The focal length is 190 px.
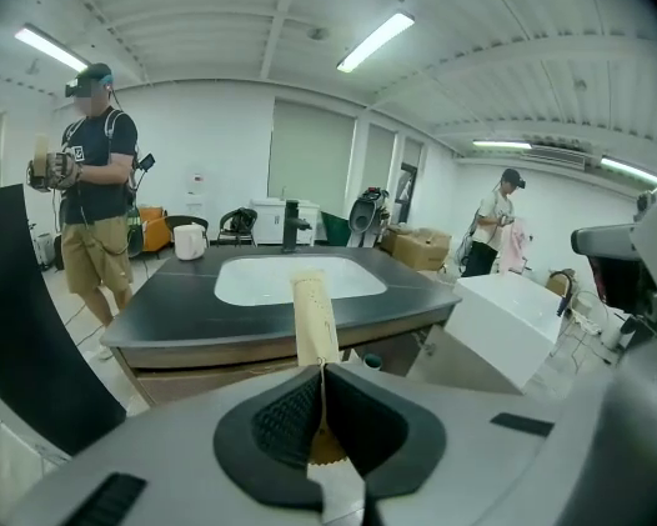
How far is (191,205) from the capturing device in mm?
2265

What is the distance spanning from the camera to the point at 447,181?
175.16 inches

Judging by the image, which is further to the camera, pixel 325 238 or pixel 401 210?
pixel 401 210

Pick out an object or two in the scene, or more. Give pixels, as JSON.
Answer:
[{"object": "white basin", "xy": [259, 282]}, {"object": "packet", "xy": [310, 316]}]

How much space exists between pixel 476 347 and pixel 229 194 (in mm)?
3485

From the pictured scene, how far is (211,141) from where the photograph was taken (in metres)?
2.282

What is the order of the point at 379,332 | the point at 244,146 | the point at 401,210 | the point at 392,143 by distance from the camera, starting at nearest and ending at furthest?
1. the point at 379,332
2. the point at 244,146
3. the point at 392,143
4. the point at 401,210

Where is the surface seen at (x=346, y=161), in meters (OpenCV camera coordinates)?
(0.361, -1.958, 3.428)

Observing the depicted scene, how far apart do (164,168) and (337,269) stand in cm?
319.8

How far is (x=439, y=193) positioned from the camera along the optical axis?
446.4cm

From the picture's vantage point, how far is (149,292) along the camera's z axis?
300 mm

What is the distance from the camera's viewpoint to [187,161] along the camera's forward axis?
87.67 inches

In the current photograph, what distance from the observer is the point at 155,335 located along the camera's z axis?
0.211 m

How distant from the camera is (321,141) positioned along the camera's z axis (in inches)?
121.37

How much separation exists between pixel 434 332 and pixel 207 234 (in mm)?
3244

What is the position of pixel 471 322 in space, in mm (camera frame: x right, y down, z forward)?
(977, 392, 1080)

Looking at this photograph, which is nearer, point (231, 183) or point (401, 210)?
point (231, 183)

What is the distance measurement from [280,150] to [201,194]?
145.2cm
